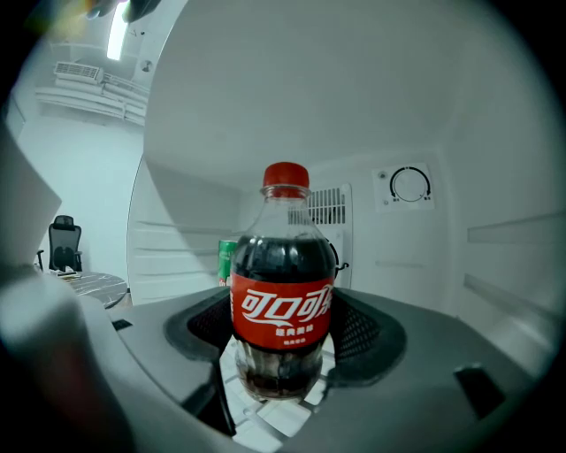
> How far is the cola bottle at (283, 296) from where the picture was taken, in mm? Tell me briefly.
Looking through the camera, the cola bottle at (283, 296) is about 52 mm away.
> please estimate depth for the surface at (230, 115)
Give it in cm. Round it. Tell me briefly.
The camera is separated from the surface at (230, 115) by 10 cm.
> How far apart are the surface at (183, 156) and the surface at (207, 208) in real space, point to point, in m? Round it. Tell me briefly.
The distance separating the surface at (183, 156) and the surface at (207, 208) is roughly 0.10 m.
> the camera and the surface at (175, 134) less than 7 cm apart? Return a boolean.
false
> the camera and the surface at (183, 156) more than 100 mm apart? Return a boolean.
true
